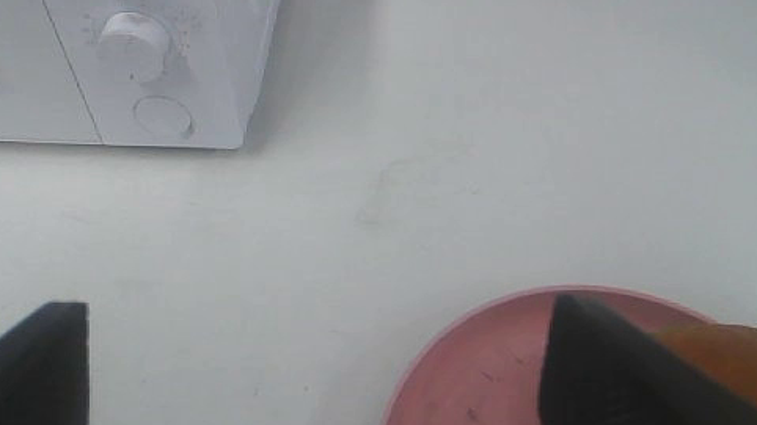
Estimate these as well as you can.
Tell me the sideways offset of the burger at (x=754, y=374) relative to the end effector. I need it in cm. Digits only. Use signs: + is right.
16
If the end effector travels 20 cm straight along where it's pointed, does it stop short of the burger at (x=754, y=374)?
nope
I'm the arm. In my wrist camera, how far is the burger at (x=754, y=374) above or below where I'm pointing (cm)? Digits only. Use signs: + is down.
11
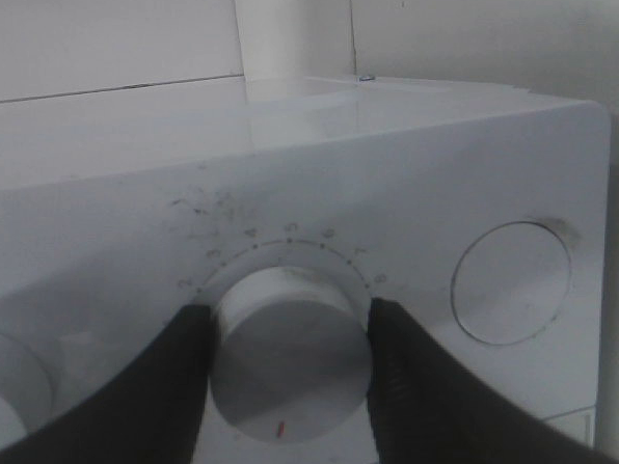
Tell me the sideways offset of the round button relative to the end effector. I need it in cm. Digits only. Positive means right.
6
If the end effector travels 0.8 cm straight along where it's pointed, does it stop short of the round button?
yep
